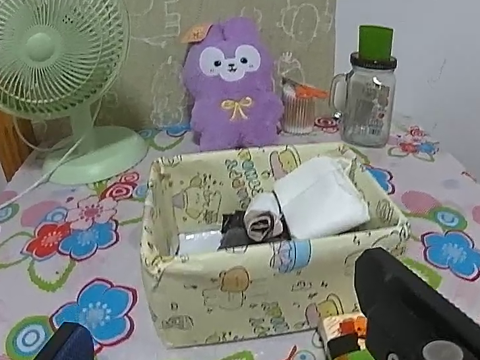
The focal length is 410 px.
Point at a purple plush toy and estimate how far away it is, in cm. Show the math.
Position in the image: (227, 72)
Edges: (190, 92), (271, 77)
Span in pixels = √((271 - 190)² + (92 - 77)²) = 82 px
Real span ≈ 12.6 cm
Distance = focal length · real span / span in pixels = 410 · 12.6 / 82 = 63.0 cm
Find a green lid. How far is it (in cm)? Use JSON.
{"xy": [373, 39], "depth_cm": 54.4}
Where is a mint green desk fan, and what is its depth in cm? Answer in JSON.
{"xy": [47, 30], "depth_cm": 38.7}
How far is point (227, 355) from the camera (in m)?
0.314
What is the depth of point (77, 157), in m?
0.574
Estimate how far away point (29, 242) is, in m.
0.436
